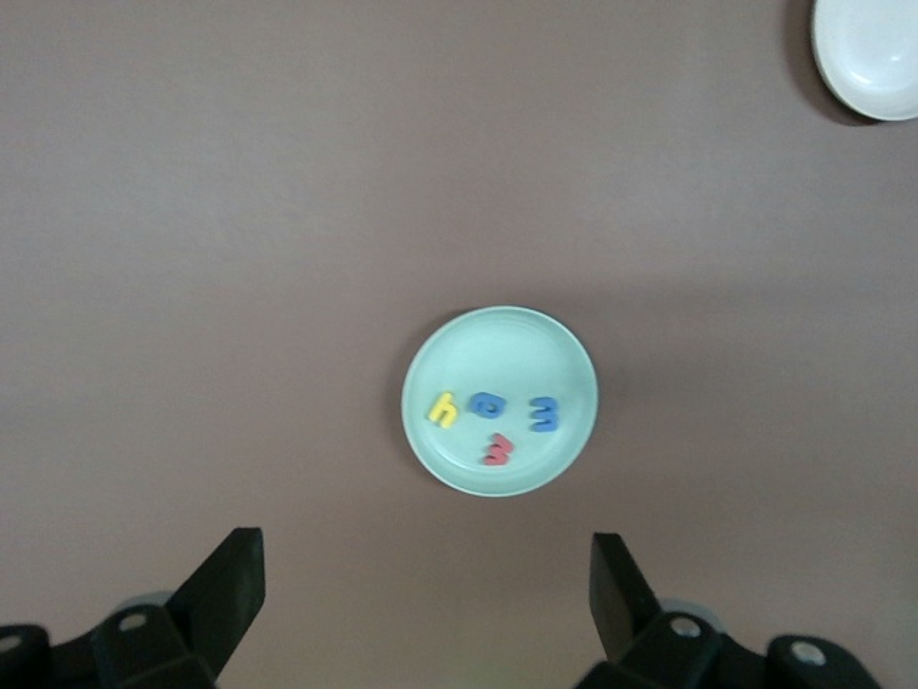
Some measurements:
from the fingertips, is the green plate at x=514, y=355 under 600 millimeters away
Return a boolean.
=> True
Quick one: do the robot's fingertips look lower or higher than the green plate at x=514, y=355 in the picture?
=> Lower
